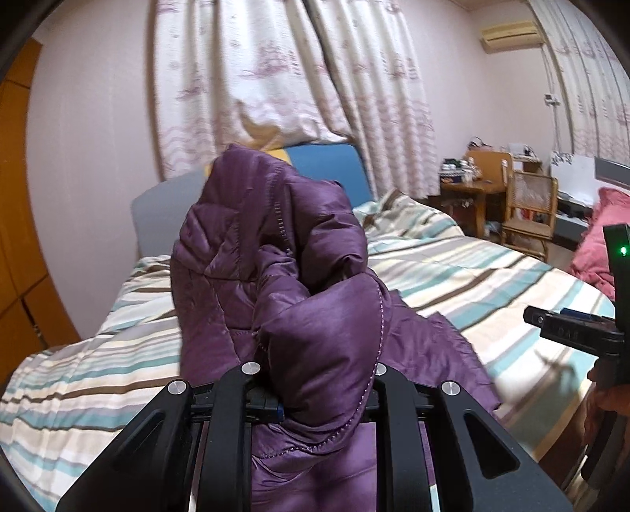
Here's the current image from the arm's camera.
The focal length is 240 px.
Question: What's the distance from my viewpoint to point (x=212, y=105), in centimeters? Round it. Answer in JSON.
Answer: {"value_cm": 96}

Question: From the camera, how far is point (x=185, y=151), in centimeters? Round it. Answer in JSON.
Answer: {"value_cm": 102}

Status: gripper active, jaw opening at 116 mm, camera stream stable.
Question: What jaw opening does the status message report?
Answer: The reported jaw opening is 116 mm.

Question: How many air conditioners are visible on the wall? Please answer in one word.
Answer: One.

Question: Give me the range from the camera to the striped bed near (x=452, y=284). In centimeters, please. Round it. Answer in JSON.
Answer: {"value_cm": 42}

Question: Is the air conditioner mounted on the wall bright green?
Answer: No, it is pale yellow.

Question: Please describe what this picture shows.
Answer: A black gripper is positioned at a purple quilted garment in a bedroom, with striped bedding, patterned curtains and a wooden chair beside a desk in the background.

